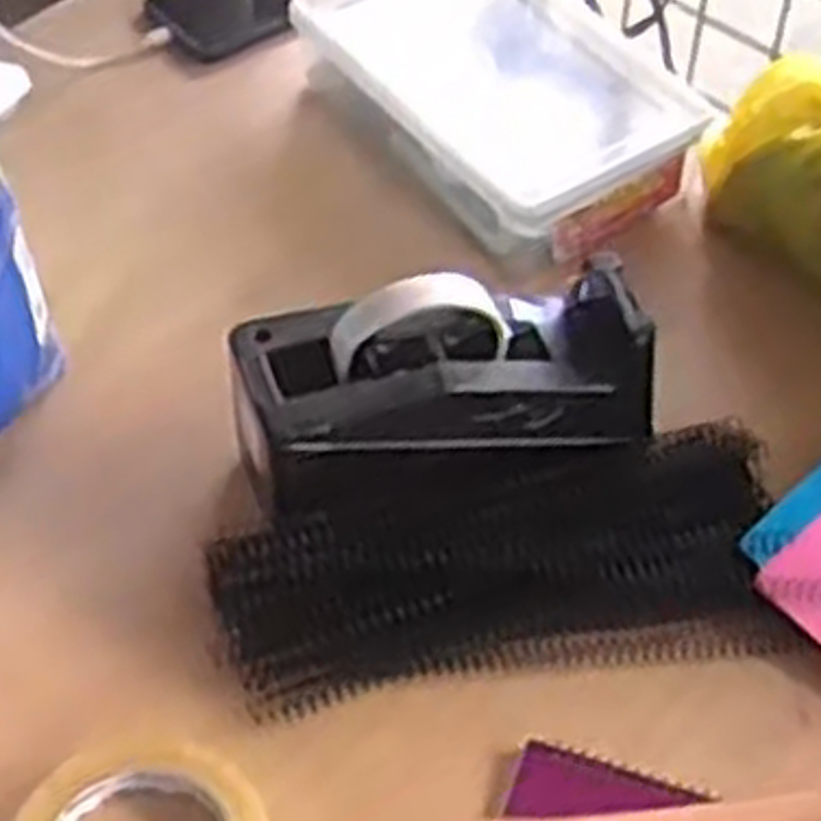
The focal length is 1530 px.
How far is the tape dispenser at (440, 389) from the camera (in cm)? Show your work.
Edges: (232, 410), (655, 357)
Real size ≈ 20.3 cm
Apparent size = √((655 - 232)² + (410 - 357)²) = 426 px
Depth = focal length · real size / apparent size = 1530 · 20.3 / 426 = 72.9 cm
